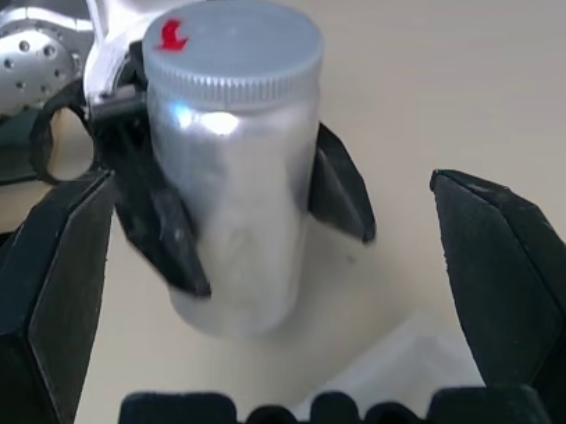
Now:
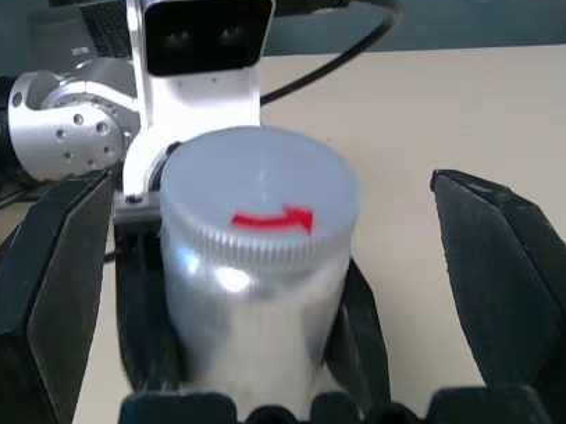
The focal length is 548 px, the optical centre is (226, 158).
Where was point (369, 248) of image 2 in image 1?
hidden
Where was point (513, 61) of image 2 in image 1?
out of view
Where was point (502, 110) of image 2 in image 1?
[460, 28]
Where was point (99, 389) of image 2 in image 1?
hidden
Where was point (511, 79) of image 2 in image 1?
out of view
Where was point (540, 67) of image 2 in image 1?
out of view
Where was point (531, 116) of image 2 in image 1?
[489, 29]
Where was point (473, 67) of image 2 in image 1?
out of view
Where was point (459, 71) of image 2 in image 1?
out of view
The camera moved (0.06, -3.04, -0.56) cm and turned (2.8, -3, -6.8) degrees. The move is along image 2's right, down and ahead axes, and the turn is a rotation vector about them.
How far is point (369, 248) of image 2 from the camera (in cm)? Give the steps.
In image 1: hidden, so can't triangulate
Estimated depth ≈ 42.7 cm
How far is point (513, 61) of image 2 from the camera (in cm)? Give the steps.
In image 1: out of view, so can't triangulate
Estimated depth ≈ 73.1 cm
